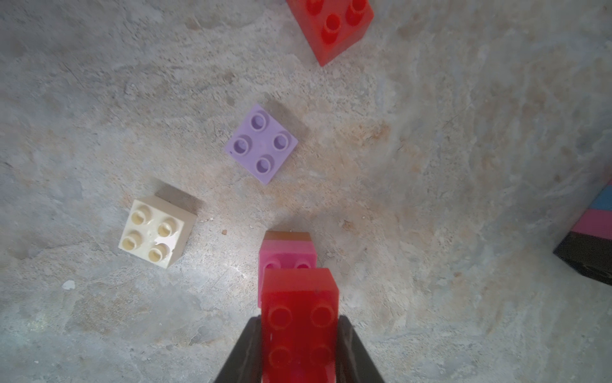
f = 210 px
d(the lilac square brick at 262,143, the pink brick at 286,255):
6.2 centimeters.
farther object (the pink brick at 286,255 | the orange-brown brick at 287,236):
The orange-brown brick.
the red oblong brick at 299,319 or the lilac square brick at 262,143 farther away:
The lilac square brick.
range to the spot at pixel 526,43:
14.0 centimeters.
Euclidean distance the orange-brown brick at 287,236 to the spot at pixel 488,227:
14.8 centimeters.
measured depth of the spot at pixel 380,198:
15.2 centimeters.
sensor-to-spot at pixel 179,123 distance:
14.0 centimeters.
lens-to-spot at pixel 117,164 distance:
14.3 centimeters.
